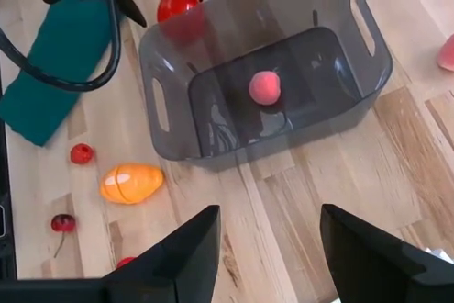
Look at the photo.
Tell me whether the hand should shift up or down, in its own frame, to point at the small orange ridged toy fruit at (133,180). down
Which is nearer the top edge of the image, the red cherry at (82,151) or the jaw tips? the red cherry at (82,151)
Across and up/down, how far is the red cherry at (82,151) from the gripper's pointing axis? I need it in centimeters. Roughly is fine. 21 cm to the left, 5 cm down
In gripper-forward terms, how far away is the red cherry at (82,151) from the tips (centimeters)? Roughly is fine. 24 cm
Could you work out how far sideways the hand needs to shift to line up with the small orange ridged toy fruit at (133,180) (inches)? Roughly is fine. 5 in to the left
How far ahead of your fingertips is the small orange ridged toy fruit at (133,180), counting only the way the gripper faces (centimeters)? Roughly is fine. 19 cm
